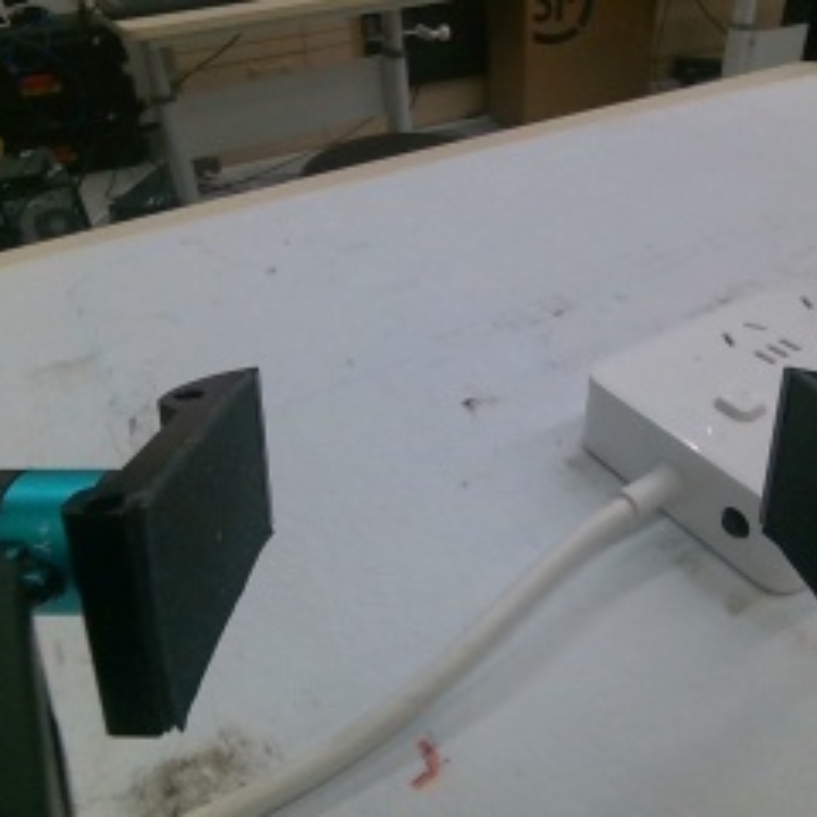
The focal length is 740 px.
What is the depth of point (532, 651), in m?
0.194
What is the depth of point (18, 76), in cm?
231.9
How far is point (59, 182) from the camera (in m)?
1.518
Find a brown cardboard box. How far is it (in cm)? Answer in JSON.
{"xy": [570, 45], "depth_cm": 254.9}
